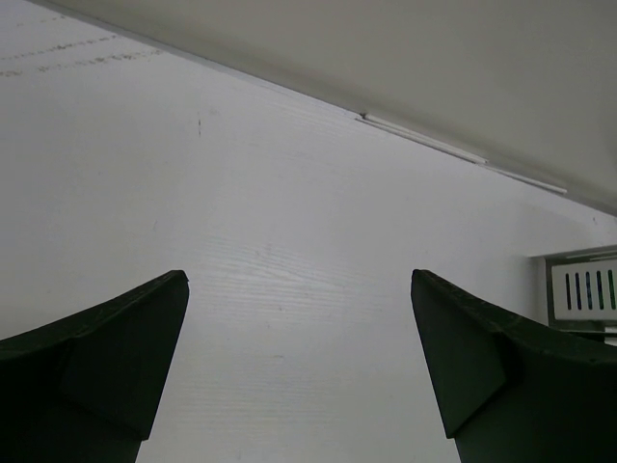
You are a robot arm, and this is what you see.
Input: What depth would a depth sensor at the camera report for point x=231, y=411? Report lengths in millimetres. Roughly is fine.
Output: 326
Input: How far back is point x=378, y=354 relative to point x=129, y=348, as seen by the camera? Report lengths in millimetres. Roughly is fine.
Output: 301
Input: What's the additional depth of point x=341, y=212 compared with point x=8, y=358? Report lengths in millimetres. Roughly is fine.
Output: 349
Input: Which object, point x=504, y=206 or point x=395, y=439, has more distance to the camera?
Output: point x=504, y=206
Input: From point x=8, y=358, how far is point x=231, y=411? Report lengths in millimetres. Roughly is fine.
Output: 291
